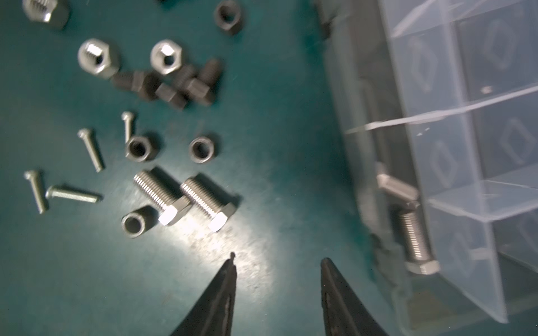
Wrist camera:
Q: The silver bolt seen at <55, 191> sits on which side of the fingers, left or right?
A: Left.
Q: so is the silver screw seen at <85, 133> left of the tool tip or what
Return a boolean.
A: True
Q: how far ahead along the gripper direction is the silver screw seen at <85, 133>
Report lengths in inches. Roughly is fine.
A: 4 in.
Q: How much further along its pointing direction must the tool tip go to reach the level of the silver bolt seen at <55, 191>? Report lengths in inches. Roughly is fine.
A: 3 in.
